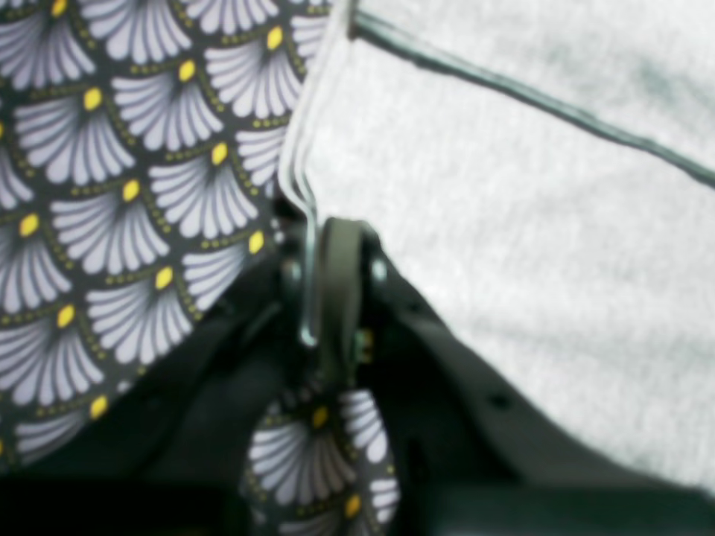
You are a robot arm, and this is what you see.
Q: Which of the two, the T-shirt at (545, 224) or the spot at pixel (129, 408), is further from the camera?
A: The T-shirt at (545, 224)
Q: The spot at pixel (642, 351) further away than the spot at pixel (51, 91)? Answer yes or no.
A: Yes
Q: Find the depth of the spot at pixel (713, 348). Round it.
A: ~13 cm
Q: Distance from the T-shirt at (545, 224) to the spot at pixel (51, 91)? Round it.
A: ~15 cm
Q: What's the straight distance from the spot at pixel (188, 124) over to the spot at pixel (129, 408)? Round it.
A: ~9 cm
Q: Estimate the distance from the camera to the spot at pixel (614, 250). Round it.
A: ~13 cm
